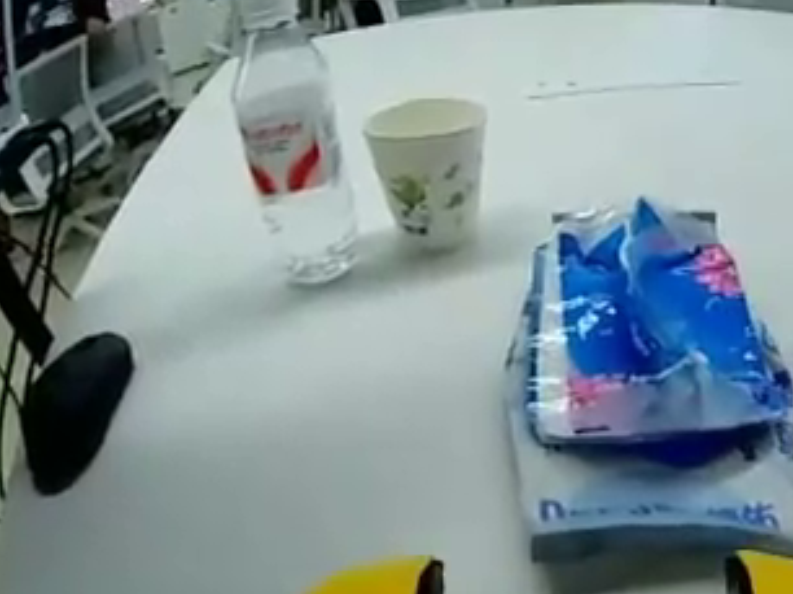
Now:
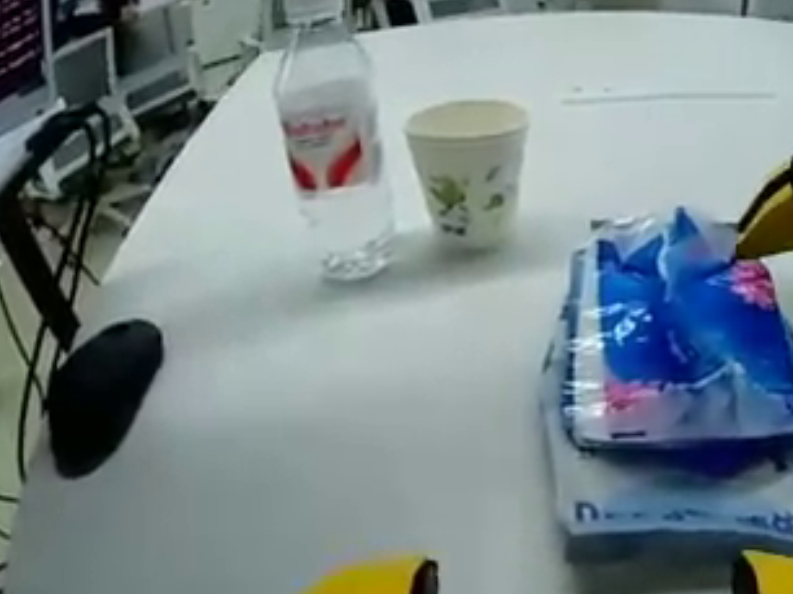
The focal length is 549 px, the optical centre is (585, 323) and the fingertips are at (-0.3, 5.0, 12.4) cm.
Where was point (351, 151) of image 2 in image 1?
[309, 155]
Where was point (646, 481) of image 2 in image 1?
[612, 476]
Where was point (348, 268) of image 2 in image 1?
[312, 272]
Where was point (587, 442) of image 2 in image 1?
[551, 439]
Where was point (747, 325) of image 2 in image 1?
[712, 314]
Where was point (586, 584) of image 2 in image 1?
[554, 583]
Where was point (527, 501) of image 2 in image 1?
[492, 501]
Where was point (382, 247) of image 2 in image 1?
[345, 250]
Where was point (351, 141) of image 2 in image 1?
[309, 144]
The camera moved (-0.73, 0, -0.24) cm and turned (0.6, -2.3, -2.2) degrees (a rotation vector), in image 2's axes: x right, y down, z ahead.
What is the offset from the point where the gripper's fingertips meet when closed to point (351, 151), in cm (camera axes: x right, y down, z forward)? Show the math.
Match in image 1: (309, 155)
Lens distortion: too large to triangulate
Estimated depth ≈ 26.0 cm
Right of the camera ≈ -12.3 cm
Down from the camera ≈ -9.0 cm
Offset = (right, down, depth) - fingertips = (-12.3, -9.0, 26.0) - (-0.3, 5.0, 12.4) = (-12.0, -14.0, 13.6) cm
Between the fingers? no
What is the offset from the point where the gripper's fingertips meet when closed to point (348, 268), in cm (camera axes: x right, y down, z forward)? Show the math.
Match in image 1: (312, 272)
Lens distortion: too large to triangulate
Estimated depth ≈ 30.6 cm
Right of the camera ≈ -14.2 cm
Down from the camera ≈ -3.3 cm
Offset = (right, down, depth) - fingertips = (-14.2, -3.3, 30.6) - (-0.3, 5.0, 12.4) = (-13.9, -8.3, 18.2) cm
Between the fingers? no
